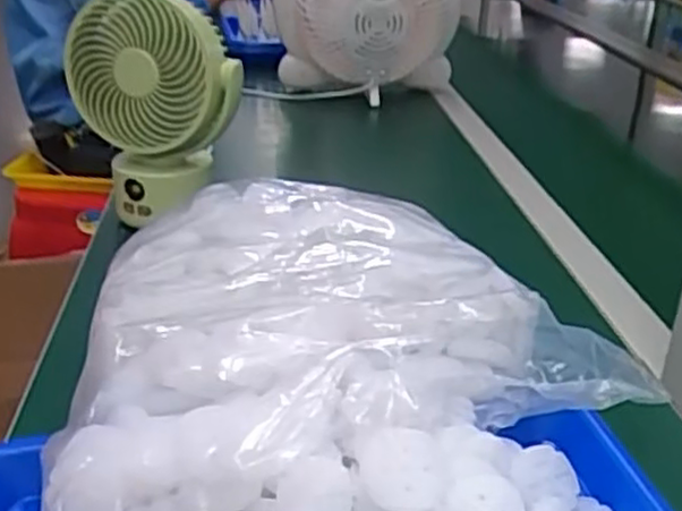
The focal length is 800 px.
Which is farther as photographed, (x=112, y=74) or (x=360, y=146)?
(x=360, y=146)

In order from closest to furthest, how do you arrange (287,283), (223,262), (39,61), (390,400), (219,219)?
(390,400) → (287,283) → (223,262) → (219,219) → (39,61)

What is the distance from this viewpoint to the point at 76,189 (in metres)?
1.258

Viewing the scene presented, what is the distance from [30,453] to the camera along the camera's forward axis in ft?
1.316

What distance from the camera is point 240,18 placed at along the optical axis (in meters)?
1.337

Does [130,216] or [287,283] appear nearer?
[287,283]

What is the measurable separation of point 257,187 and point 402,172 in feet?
1.385

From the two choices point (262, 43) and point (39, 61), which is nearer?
point (262, 43)

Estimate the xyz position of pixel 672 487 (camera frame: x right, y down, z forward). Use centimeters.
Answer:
(20.8, 14.6, 48.9)

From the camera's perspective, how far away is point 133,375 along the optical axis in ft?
1.412

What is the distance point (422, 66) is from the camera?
1.177 metres

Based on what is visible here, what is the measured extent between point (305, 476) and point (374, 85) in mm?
836

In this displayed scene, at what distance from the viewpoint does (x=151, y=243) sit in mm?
543

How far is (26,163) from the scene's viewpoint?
4.480 ft

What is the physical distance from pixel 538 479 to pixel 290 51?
896 millimetres

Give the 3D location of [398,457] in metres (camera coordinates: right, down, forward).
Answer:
(0.025, 0.088, 0.345)

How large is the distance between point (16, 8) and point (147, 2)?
98.1 centimetres

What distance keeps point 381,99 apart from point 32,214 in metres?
0.591

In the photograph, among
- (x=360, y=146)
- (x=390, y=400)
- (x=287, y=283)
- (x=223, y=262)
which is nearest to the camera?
(x=390, y=400)

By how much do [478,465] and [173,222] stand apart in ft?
0.994

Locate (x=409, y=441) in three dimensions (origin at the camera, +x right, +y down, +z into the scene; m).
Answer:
(0.030, 0.082, 0.349)

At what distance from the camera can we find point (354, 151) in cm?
106.2

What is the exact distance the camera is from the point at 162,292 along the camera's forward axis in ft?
1.532
